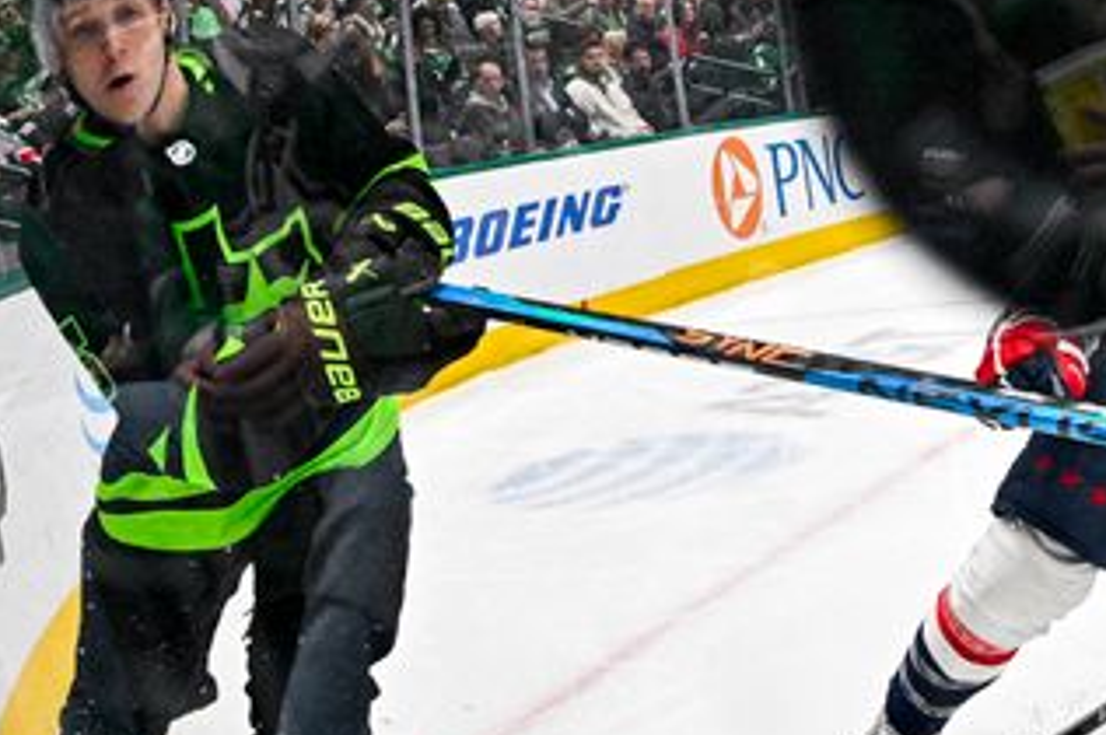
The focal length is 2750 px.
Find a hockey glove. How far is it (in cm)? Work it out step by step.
Location: (285, 365)
Endpoints: (197, 390), (351, 341)
Apparent span = √((351 - 197)² + (390 - 341)²) = 162 px
Real span ≈ 23.2 cm
Depth = focal length × real span / apparent span = 2750 × 23.2 / 162 = 393.8 cm
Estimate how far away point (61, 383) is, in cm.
397.0
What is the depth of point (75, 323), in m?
3.860
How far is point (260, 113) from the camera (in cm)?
395.3
